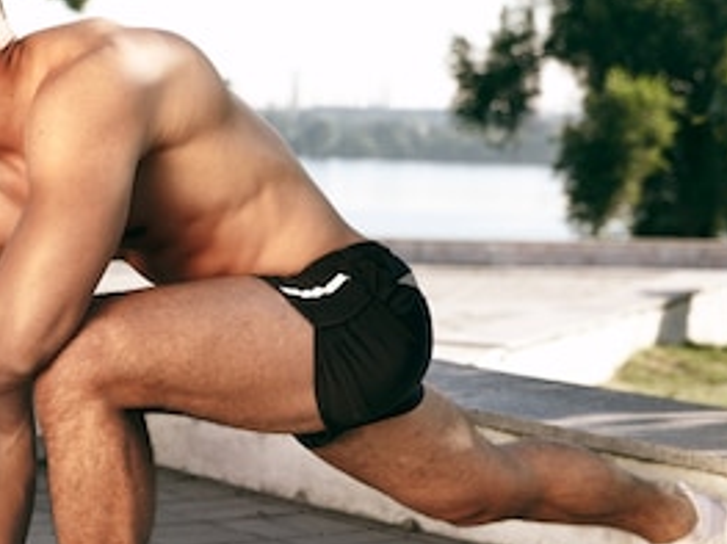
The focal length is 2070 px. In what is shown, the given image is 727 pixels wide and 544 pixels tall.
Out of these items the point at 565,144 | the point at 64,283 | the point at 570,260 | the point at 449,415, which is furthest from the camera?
the point at 565,144

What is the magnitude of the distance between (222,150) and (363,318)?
395mm

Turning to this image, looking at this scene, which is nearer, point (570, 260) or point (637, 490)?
point (637, 490)

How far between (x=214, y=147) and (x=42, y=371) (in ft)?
1.68

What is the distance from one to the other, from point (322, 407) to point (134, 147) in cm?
61

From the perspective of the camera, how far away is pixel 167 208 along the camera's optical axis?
373cm

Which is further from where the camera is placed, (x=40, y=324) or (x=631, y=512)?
(x=631, y=512)

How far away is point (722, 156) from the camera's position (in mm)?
41025

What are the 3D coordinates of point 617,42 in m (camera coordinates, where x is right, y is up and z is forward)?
(5.70, 5.16, 47.76)

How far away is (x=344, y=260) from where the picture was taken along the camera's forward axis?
3.81m

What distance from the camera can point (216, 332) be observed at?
12.0 ft

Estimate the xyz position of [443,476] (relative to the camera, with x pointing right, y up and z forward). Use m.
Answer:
(0.15, -0.40, 4.02)

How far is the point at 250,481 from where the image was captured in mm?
6535

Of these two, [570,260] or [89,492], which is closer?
[89,492]

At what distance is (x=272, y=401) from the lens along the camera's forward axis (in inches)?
146

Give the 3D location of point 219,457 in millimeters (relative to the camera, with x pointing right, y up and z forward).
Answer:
(-462, -598, 6651)

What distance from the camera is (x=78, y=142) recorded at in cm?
341

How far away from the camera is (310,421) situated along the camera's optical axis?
3766 mm

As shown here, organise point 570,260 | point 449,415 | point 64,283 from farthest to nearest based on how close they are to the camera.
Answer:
point 570,260 > point 449,415 > point 64,283

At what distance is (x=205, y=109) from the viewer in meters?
3.67

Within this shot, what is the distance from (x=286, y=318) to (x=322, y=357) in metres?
0.09

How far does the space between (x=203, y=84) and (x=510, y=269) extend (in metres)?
25.6

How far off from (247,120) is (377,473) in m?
0.73
